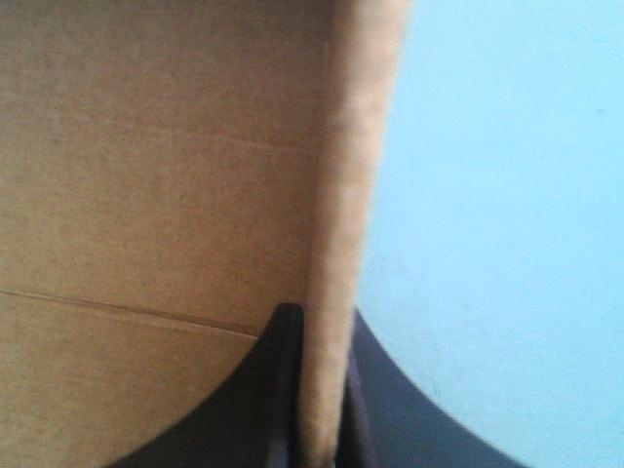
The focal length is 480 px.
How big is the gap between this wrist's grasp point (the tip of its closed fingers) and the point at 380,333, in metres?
0.10

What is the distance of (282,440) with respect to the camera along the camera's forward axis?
66 millimetres

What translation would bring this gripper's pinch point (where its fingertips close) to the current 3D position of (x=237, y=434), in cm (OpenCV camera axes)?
(-1.1, -0.2, -5.6)

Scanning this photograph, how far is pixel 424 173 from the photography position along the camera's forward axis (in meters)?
0.23

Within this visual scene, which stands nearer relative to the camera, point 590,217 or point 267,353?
point 267,353

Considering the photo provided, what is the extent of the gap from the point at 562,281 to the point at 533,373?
0.140 feet

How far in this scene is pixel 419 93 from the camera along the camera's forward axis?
0.24 metres

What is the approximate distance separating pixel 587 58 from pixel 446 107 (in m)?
0.08

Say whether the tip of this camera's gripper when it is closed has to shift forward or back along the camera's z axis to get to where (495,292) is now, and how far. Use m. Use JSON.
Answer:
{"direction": "forward", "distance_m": 0.092}

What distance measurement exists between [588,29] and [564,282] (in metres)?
0.13

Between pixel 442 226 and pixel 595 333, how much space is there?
0.08m

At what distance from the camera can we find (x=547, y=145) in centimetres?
23.3

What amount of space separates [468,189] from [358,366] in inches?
6.24

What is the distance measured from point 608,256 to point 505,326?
5.8 centimetres

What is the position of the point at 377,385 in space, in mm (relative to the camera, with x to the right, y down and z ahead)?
(11, 29, 82)

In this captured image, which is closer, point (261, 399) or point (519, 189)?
point (261, 399)

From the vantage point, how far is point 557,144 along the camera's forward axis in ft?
0.76

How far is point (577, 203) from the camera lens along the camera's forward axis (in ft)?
0.74

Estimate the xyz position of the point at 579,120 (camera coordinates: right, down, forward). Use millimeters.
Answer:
(130, -44, 236)

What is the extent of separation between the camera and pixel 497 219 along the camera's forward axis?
223mm

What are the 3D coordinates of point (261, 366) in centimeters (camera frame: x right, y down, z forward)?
(-0.9, 2.8, 8.8)

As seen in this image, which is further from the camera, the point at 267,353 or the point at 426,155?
the point at 426,155

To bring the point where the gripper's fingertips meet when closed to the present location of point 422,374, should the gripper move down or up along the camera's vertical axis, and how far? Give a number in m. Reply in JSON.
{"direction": "down", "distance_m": 0.037}

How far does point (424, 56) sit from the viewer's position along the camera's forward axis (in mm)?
245

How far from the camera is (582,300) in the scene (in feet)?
0.70
